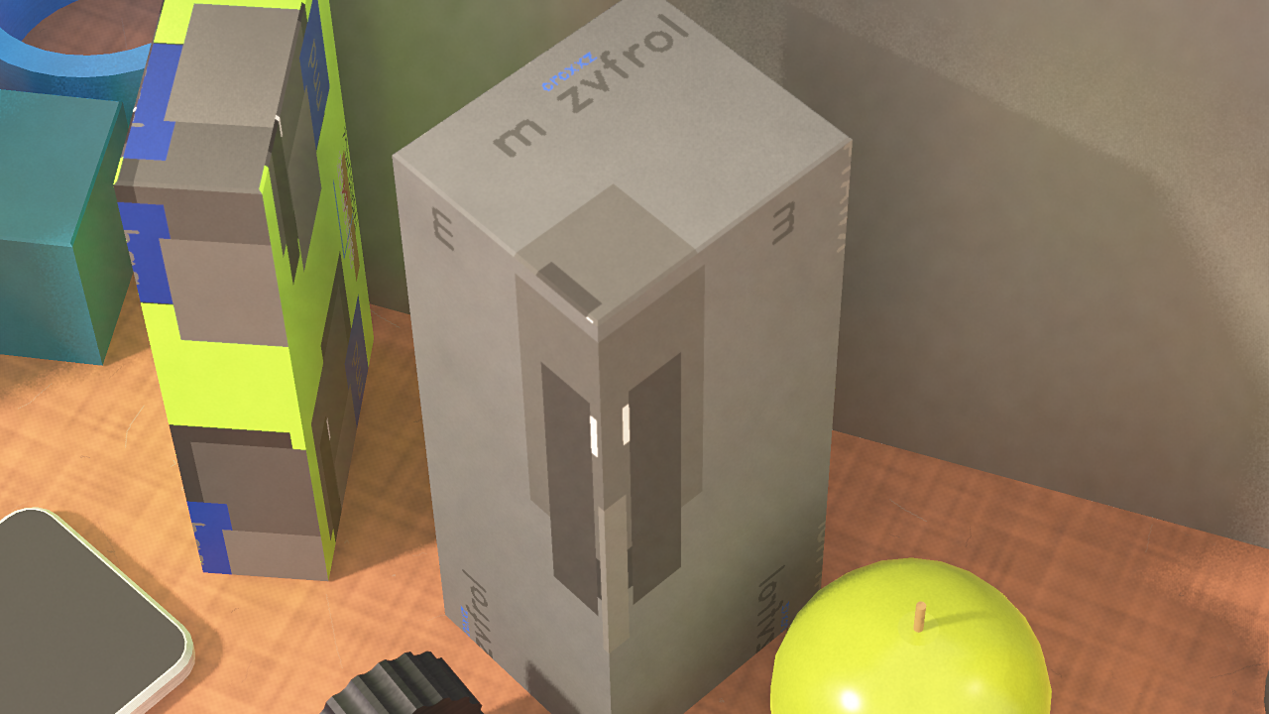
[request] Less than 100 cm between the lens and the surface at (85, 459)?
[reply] Yes.
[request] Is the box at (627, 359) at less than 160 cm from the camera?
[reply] Yes.
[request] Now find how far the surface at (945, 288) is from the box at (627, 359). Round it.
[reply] 16 cm.
